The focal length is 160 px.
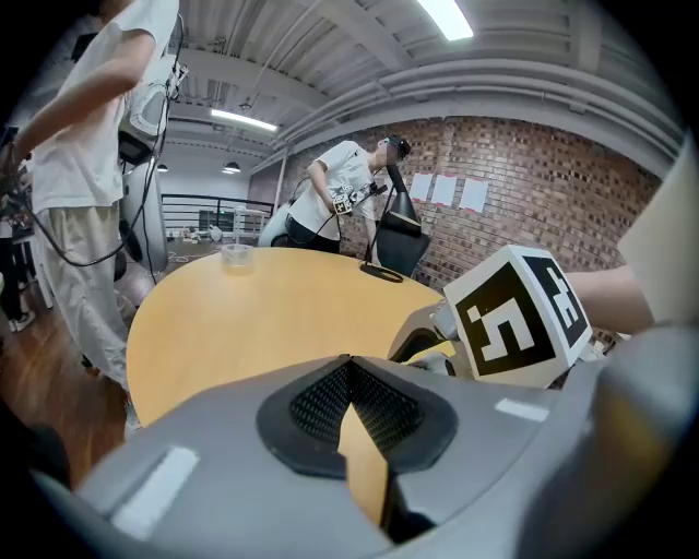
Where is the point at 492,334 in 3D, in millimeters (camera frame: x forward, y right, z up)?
(72, 80, -32)

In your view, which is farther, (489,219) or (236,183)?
(236,183)

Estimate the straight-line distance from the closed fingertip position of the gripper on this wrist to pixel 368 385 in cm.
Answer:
2.6

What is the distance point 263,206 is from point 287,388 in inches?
194.16

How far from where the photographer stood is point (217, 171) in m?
3.643

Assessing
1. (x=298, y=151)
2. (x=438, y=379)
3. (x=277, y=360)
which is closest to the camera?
(x=438, y=379)

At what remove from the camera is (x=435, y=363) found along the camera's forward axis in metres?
0.151

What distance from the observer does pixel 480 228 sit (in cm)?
118.8

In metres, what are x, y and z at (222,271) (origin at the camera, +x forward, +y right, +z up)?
(0.424, -0.381, 0.018)

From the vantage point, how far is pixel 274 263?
1.927 ft

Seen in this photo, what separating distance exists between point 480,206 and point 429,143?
0.907m

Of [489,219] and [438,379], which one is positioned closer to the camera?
[438,379]

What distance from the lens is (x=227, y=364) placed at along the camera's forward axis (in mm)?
183

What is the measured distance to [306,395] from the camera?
2.68 inches

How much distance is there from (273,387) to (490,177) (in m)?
1.867

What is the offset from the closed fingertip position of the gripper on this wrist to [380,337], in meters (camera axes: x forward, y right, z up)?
(0.220, 0.058, -0.074)

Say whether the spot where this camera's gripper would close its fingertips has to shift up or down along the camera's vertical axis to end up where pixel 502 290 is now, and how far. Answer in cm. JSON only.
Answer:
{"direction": "up", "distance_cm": 4.6}

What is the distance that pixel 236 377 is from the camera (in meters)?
0.171

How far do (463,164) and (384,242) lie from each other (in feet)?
3.680

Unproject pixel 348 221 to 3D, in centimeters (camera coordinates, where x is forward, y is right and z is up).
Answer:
(237.3, -0.2, 83.9)

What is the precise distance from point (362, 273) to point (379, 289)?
16.3cm

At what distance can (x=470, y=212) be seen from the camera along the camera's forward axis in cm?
123.1

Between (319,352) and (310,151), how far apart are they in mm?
4066

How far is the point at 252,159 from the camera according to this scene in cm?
432.1

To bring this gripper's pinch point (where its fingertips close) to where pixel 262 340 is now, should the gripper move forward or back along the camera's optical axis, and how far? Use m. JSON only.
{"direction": "forward", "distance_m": 0.137}

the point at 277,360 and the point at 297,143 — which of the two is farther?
the point at 297,143

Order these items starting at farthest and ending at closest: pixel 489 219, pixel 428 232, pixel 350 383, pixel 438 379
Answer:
pixel 428 232, pixel 489 219, pixel 350 383, pixel 438 379
